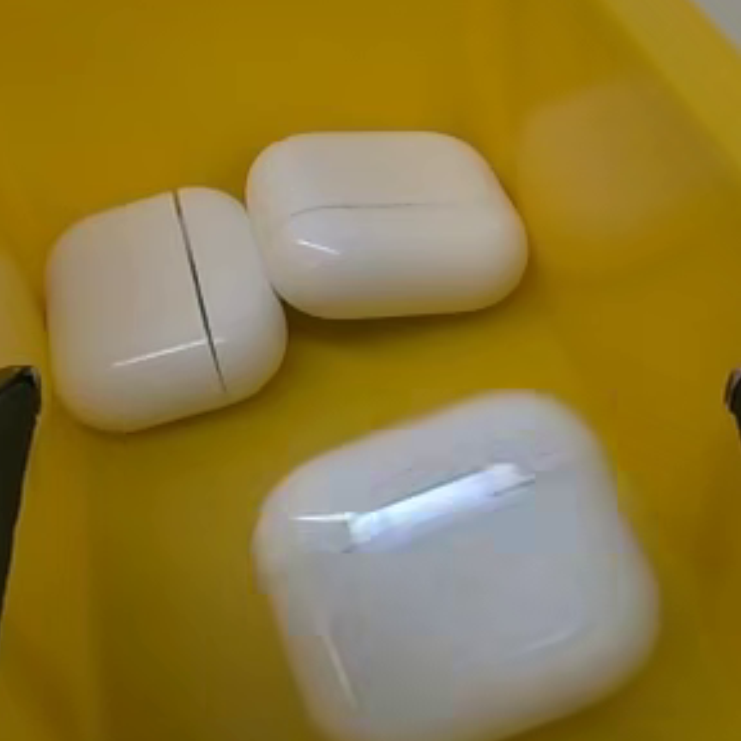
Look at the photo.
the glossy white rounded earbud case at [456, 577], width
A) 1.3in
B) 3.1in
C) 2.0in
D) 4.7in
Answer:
C
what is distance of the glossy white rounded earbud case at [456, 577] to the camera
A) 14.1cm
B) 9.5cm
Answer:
A
